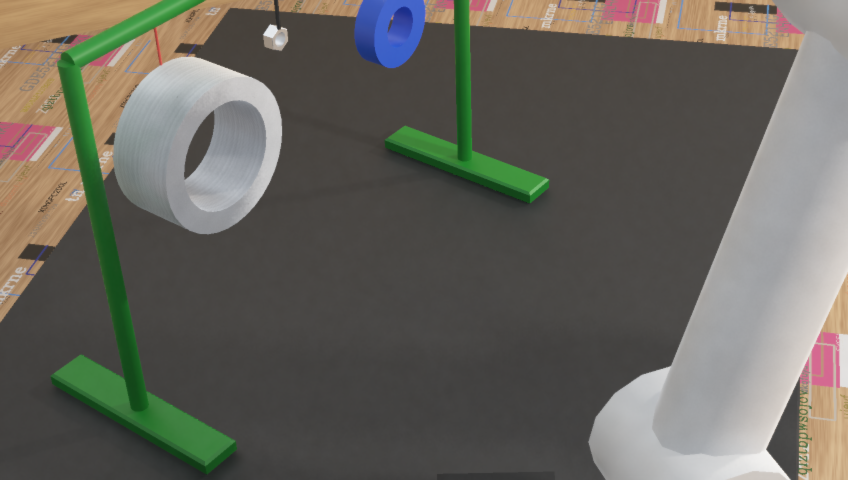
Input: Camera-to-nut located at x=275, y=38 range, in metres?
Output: ~0.985m
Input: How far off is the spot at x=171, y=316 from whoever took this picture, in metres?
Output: ~1.102m
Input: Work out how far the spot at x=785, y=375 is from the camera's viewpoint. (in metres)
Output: ~0.726m
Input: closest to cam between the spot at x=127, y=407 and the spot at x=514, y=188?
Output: The spot at x=127, y=407
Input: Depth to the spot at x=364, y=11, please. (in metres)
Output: ~1.048m
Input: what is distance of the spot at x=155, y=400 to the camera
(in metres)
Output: ~1.006m
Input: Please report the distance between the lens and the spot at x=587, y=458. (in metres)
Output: ~0.960m
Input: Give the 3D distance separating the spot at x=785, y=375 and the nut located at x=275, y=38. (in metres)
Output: ~0.444m
